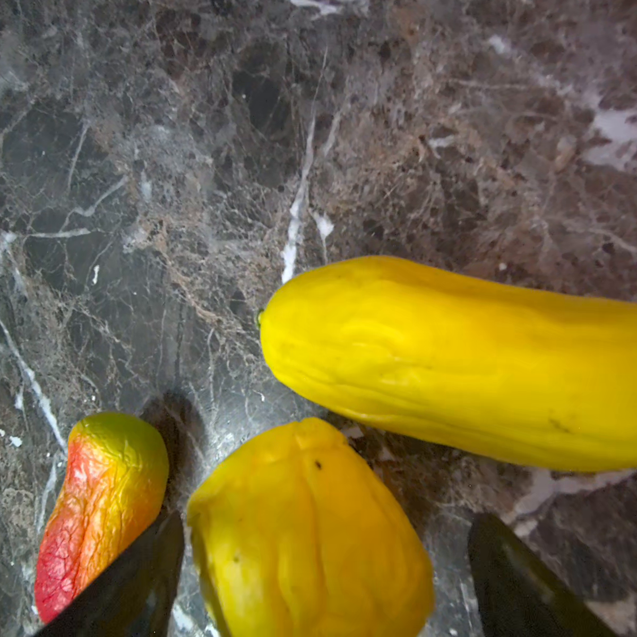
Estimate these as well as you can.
Determine whether the long yellow fruit at (516, 375) is positioned to the right of the gripper in the frame.
a) Yes
b) No
a
From the hand camera, give the long yellow fruit at (516, 375)'s vertical offset from the gripper centerline.
a) 4 centimeters up
b) 4 centimeters down
a
